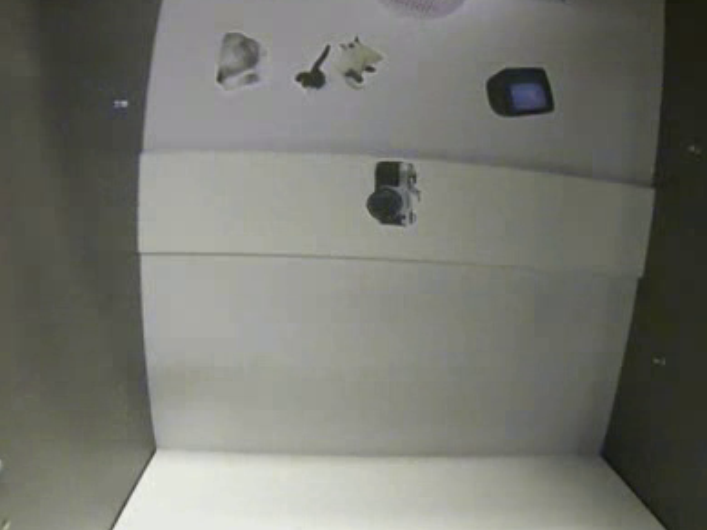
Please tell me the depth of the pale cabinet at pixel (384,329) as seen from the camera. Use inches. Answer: 15.6 inches
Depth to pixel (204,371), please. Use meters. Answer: 0.396 meters
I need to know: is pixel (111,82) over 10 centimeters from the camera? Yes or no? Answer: yes
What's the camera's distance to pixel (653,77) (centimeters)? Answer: 37.1 centimeters
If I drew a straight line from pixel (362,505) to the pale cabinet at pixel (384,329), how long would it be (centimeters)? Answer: 13.6 centimeters
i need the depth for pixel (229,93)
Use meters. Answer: 0.377 meters
